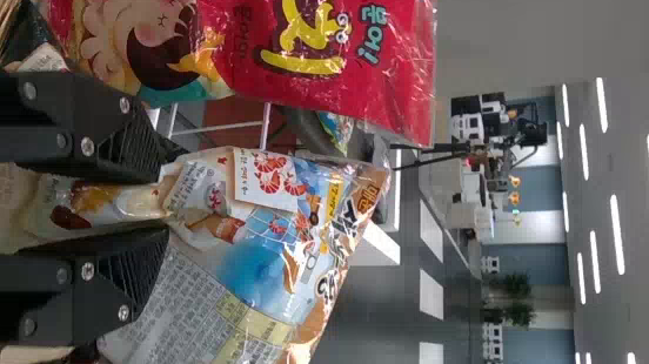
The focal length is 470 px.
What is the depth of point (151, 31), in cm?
23.4
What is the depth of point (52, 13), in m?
0.254
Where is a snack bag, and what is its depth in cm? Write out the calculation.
Location: (313, 18)
Edge pixels: (73, 23), (433, 36)
Size in the image = sqrt((433 - 73)^2 + (36 - 23)^2) = 360 px
Physical size ≈ 19.7 cm
Depth = focal length * physical size / size in the image = 470 * 19.7 / 360 = 25.7 cm
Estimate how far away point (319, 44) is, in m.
0.239
